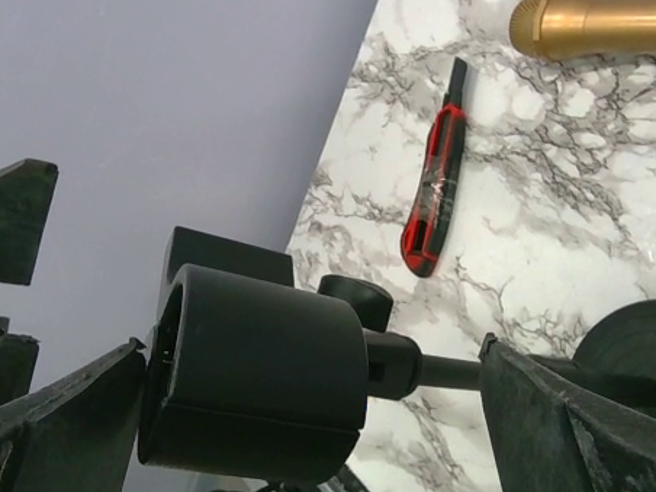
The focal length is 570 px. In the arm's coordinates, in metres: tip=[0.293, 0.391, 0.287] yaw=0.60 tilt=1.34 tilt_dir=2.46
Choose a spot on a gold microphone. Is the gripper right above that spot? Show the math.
Gold microphone: pixel (562, 23)
Going straight down, the gripper lands at: (313, 357)
Gap right in the picture ≈ -0.016 m (as if seen from straight overhead; perspective puts the point's pixel right of the landing spot)
Gap up in the picture ≈ 0.252 m
Picture right, in the arm's axes = (cos(yaw), sin(yaw)) = (cos(0.60), sin(0.60)) = (0.825, 0.565)
Picture up, in the arm's axes = (-sin(yaw), cos(yaw)) = (-0.565, 0.825)
Move = gap right × picture right + gap up × picture up = -0.016 × (0.825, 0.565) + 0.252 × (-0.565, 0.825) = (-0.156, 0.199) m
Target = tip + move = (0.293, 0.391) + (-0.156, 0.199) = (0.137, 0.590) m
Distance to move = √((-0.156)² + 0.199²) = 0.253 m
Lined up (within 0.02 m)? 0.253 ≥ 0.02, so no
